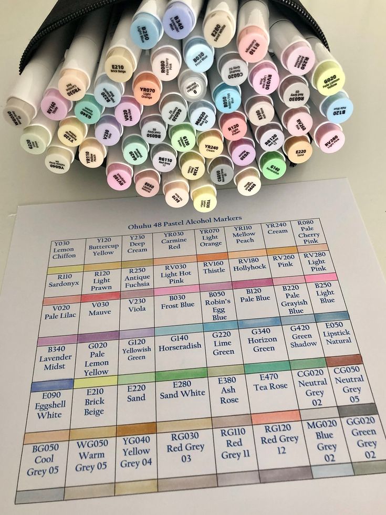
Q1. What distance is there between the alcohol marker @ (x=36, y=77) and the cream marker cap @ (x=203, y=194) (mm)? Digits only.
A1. 111

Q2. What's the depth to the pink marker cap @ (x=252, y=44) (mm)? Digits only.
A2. 352

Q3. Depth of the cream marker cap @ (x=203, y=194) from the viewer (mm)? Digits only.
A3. 398

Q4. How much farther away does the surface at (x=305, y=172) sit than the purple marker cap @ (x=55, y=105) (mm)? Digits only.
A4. 72

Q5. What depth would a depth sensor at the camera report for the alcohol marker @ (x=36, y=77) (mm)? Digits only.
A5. 378

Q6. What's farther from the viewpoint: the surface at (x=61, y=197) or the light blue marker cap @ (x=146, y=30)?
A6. surface at (x=61, y=197)

